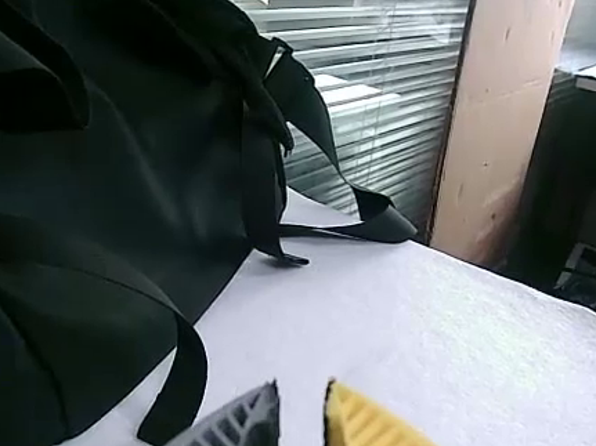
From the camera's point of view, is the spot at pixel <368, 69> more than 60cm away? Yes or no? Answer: Yes
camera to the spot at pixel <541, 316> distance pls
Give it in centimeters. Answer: Roughly 46.1cm from the viewpoint.
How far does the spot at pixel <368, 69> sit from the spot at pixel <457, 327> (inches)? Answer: My estimate is 18.7in.
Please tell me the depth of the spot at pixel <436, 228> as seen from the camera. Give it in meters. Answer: The spot at pixel <436, 228> sits about 1.073m away.
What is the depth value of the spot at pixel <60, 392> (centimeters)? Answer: 31.3cm from the camera.
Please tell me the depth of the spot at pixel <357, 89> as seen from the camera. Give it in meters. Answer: Roughly 0.826m.
